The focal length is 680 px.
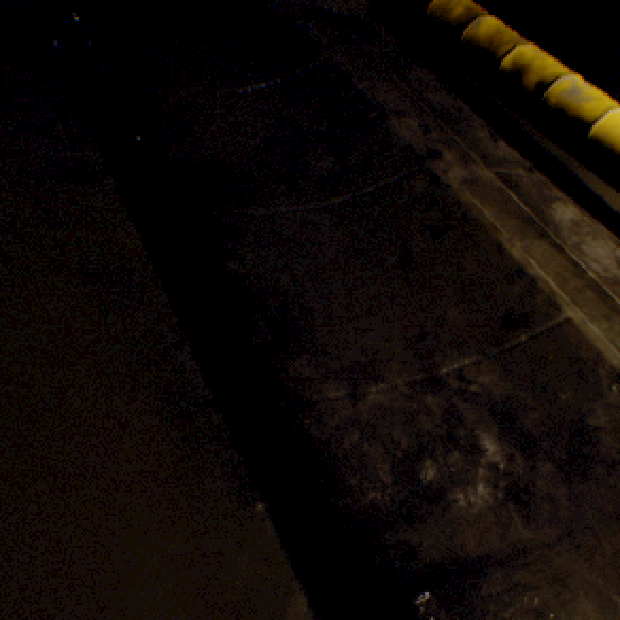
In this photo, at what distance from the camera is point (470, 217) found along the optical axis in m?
3.40

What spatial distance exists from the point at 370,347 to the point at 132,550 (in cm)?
129

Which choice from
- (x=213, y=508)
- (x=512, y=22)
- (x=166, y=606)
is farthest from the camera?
(x=512, y=22)

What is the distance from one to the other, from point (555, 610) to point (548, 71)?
13.8ft

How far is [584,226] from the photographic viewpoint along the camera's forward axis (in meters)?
3.71

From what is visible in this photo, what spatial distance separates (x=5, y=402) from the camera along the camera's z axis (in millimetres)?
2352

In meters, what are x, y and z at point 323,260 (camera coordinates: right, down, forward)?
(0.08, -0.20, 3.29)

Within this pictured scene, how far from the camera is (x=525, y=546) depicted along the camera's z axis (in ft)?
7.01

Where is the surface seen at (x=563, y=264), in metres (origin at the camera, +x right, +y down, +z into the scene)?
(1.22, -0.20, 3.26)

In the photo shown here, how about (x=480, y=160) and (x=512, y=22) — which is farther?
(x=512, y=22)

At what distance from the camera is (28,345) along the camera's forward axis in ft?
8.53

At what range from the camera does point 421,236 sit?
3.39 m

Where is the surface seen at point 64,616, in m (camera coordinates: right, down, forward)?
(-0.66, 0.83, 1.78)

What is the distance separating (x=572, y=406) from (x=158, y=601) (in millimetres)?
1687

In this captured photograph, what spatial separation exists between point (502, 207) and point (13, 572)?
2.79 metres

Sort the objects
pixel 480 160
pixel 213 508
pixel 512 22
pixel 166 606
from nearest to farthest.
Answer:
pixel 166 606, pixel 213 508, pixel 480 160, pixel 512 22

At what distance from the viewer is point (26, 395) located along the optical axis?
7.86 feet

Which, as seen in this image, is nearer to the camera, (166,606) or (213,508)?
(166,606)

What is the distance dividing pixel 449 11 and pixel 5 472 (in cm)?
510

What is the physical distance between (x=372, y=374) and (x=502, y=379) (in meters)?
0.53

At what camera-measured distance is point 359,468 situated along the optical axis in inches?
91.1

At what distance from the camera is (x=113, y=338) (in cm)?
274
